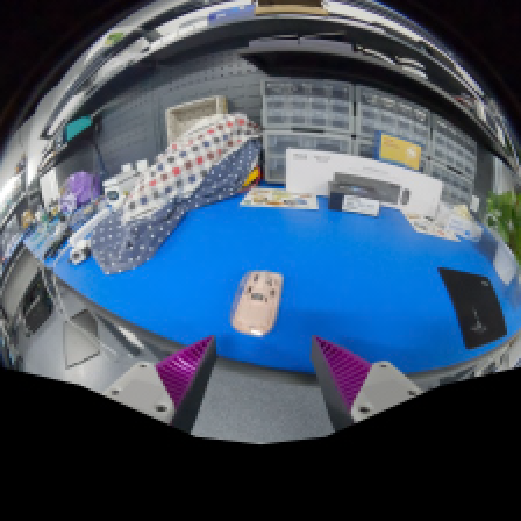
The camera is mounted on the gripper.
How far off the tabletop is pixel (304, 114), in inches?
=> 10.1 in.
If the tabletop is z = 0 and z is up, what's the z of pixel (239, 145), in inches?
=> 6.1 in.
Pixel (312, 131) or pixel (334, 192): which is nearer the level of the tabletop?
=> Pixel (334, 192).
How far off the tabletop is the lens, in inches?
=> 8.6 in.
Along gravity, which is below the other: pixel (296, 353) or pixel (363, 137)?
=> Pixel (296, 353).
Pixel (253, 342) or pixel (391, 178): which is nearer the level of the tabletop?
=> Pixel (253, 342).
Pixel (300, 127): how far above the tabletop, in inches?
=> 8.4 in.
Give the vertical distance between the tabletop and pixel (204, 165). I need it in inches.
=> 4.6 in.
